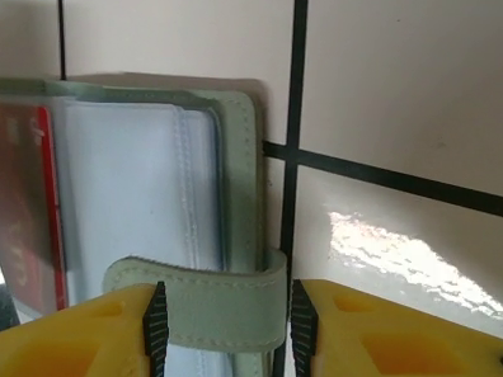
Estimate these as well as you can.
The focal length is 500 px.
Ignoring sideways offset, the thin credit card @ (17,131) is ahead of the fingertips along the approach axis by 104 millimetres.
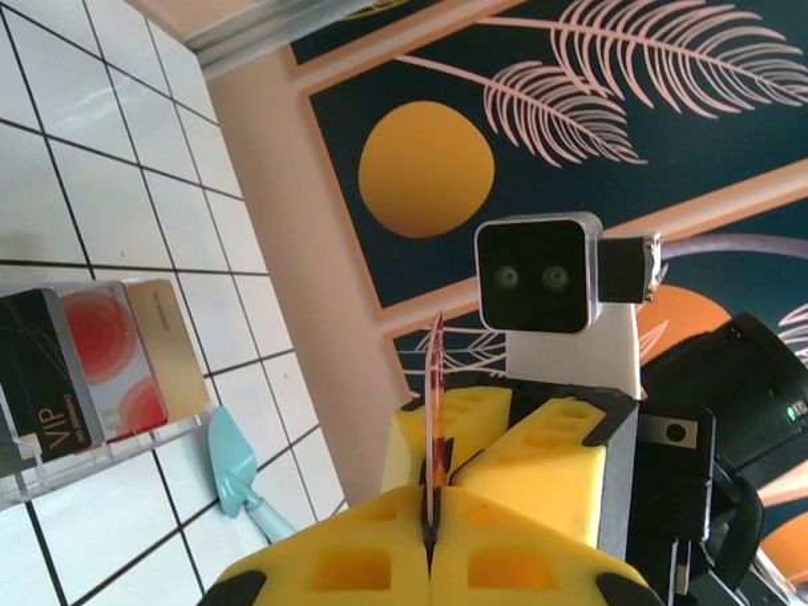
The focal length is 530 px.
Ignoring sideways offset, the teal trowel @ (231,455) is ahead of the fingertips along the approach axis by 277 millimetres.
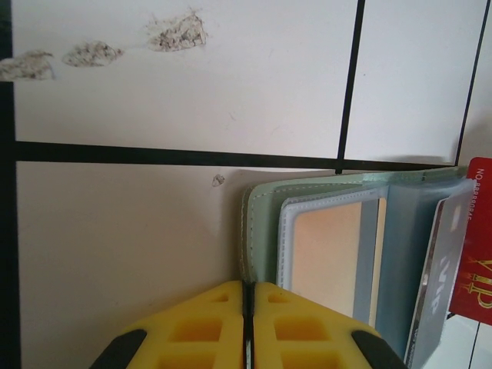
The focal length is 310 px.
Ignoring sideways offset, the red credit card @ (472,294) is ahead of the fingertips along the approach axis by 50 millimetres.
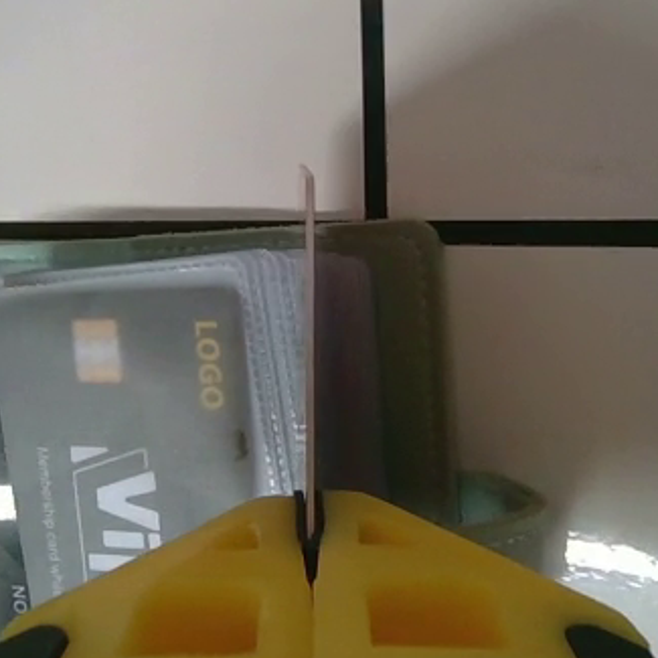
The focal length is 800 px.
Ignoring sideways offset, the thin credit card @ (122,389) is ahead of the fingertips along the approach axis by 45 millimetres.
